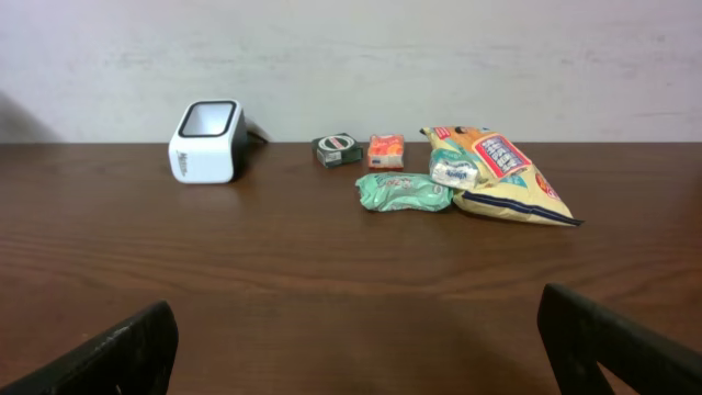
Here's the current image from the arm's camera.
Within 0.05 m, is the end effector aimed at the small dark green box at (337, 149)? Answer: No.
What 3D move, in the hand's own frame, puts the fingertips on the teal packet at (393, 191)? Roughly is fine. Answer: Measured from the fingertips in gripper coordinates, the teal packet at (393, 191) lies 5 cm right, 10 cm down and 31 cm forward.
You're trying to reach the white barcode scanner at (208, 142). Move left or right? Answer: Hmm, left.
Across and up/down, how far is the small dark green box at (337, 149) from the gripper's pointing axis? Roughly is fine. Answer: The sideways and vertical offset from the gripper's axis to the small dark green box at (337, 149) is 2 cm left and 8 cm down.
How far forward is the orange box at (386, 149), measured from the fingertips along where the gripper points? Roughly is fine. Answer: 41 cm or so.
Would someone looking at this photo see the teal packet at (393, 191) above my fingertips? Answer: Yes.
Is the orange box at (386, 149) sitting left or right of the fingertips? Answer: Should be right.
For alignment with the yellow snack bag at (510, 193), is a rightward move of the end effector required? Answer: Yes.
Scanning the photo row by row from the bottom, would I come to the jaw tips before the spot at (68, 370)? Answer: No.
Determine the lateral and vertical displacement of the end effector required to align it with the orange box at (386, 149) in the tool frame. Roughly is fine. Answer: The sideways and vertical offset from the gripper's axis to the orange box at (386, 149) is 5 cm right and 8 cm down.
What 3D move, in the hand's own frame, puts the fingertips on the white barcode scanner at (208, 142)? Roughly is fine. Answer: You'd move 19 cm left, 6 cm down and 39 cm forward.
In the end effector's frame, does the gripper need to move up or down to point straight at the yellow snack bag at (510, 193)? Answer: For pointing at the yellow snack bag at (510, 193), the required vertical shift in the gripper's own frame is down.
